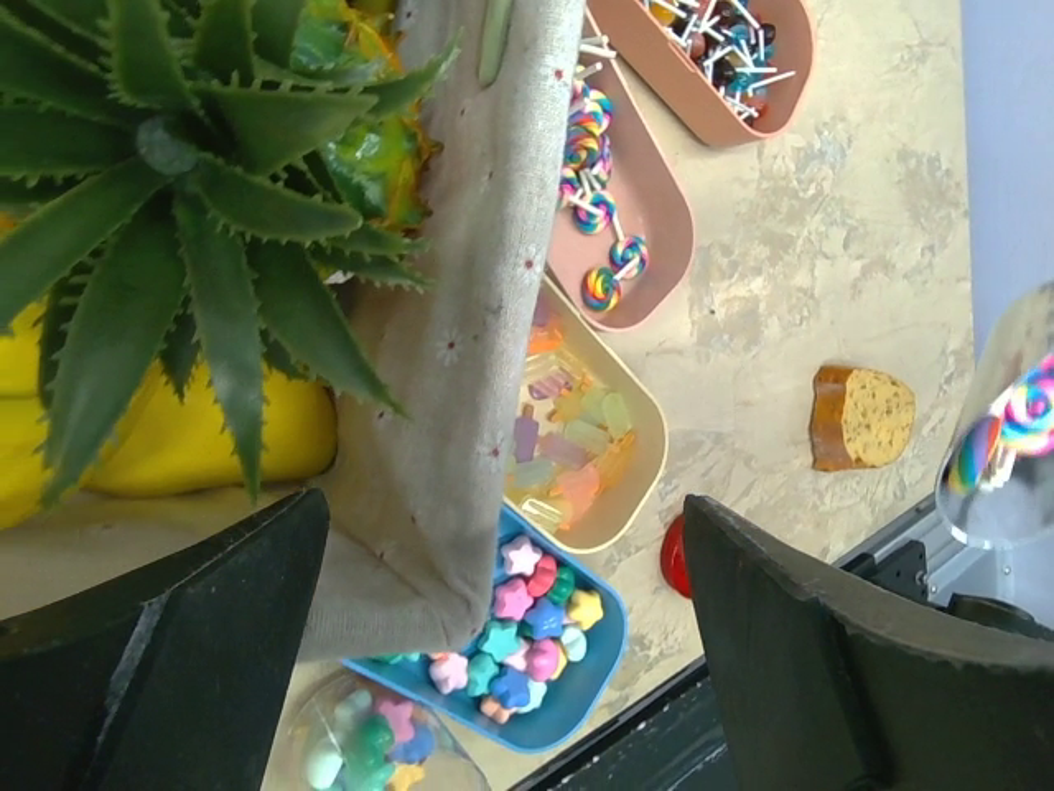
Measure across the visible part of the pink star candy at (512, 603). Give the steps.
Physical span ≈ 2.3 cm
Edges: (503, 584), (520, 619)
Apparent span = √((520 - 503)² + (619 - 584)²) = 39 px
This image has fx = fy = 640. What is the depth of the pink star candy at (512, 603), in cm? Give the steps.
Distance from the camera = focal length · physical span / apparent span = 640 · 2.3 / 39 = 37.7 cm
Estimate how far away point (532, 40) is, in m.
0.157
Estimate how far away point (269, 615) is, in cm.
11.5
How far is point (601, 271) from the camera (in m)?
0.381
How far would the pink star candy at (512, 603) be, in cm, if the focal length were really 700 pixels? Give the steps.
Distance from the camera = focal length · physical span / apparent span = 700 · 2.3 / 39 = 41.3 cm
